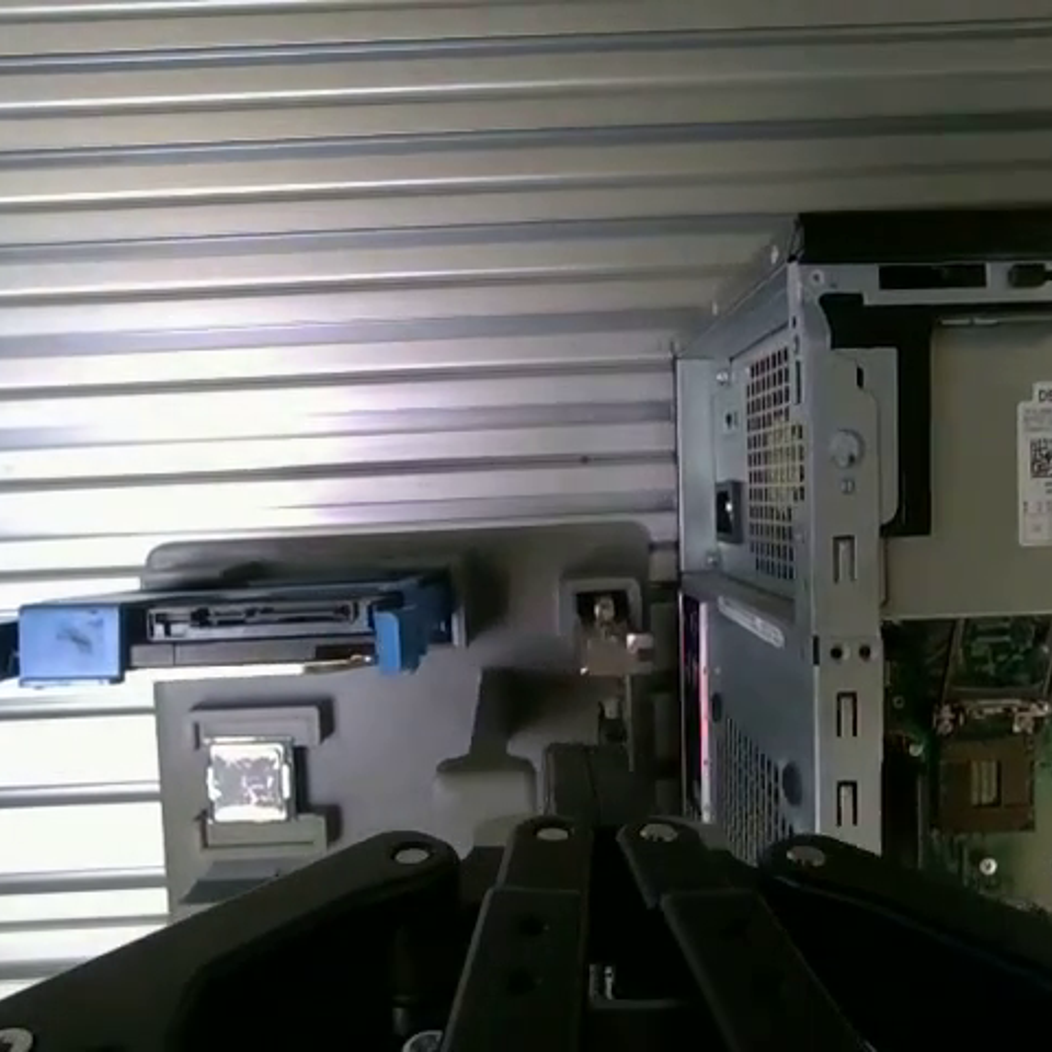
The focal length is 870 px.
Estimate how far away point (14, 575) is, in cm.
37.8
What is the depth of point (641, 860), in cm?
11.0
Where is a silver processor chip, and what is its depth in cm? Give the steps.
Position in the image: (248, 772)
Endpoints: (207, 781), (292, 781)
Size in the image = 292 − 207 = 85 px
Actual size ≈ 3.6 cm
Distance = focal length × actual size ÷ size in the image = 870 × 3.6 ÷ 85 = 36.8 cm
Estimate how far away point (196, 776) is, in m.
0.370
